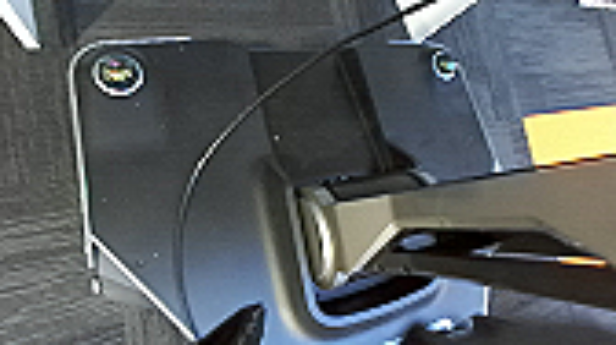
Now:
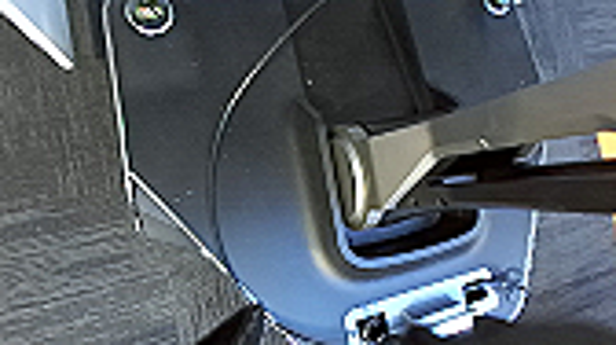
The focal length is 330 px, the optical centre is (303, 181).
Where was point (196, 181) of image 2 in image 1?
[162, 243]
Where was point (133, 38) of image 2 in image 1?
[100, 98]
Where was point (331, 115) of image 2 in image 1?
[298, 173]
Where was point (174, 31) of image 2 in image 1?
[141, 93]
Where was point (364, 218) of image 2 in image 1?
[332, 280]
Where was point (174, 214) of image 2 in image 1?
[138, 280]
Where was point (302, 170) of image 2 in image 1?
[270, 229]
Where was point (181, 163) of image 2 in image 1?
[146, 225]
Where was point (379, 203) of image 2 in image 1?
[346, 266]
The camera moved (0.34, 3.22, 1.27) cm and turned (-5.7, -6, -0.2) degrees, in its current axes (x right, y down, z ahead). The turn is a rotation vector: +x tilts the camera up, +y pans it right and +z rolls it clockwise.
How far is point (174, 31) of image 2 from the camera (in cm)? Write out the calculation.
Same point in image 1: (141, 93)
Lens distortion: small
Without the rotation = (141, 93) rotated by (5.7, 6, 0.2) degrees = (178, 61)
Parallax in y = 61 - 31 = 30 px
Pixels from centre = 61 - 181 = -120 px
Depth = (focal length × move down - pixels from centre × move ahead) / parallax = (330 × 3.22 - (-120) × 1.27) / 30 = (1062.6 - (-152.4)) / 30 = 1215 / 30 = 40.5 cm
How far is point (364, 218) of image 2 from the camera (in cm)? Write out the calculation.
Same point in image 1: (332, 280)
Lens distortion: small
Without the rotation = (332, 280) rotated by (5.7, 6, 0.2) degrees = (366, 246)
Parallax in y = 246 - 218 = 28 px
Pixels from centre = 246 - 181 = 65 px
Depth = (focal length × move down - pixels from centre × move ahead) / parallax = (330 × 3.22 - 65 × 1.27) / 28 = (1062.6 - 82.55) / 28 = 980.05 / 28 = 35.0 cm
